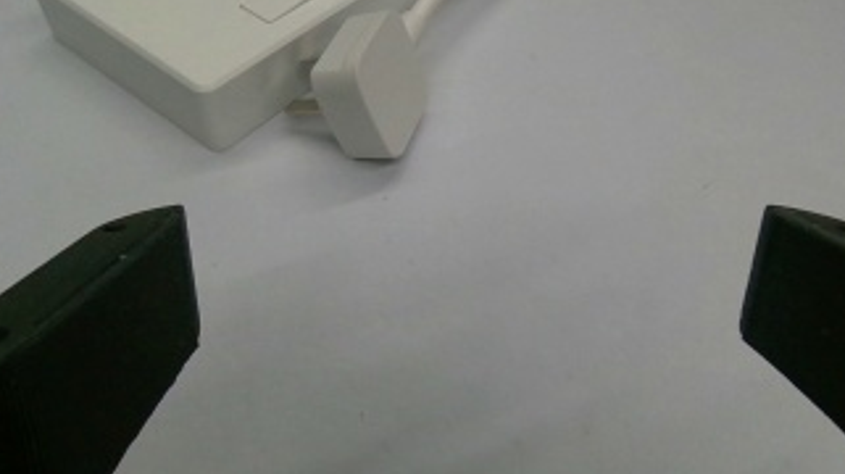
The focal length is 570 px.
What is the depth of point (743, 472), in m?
0.136
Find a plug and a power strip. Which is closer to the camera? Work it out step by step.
Plug: at (367, 75), depth ≈ 15.8 cm
Power strip: at (201, 3), depth ≈ 18.2 cm
Compare the depths: 15.8 < 18.2
Answer: plug
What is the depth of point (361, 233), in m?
0.165
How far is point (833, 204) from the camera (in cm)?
19.1
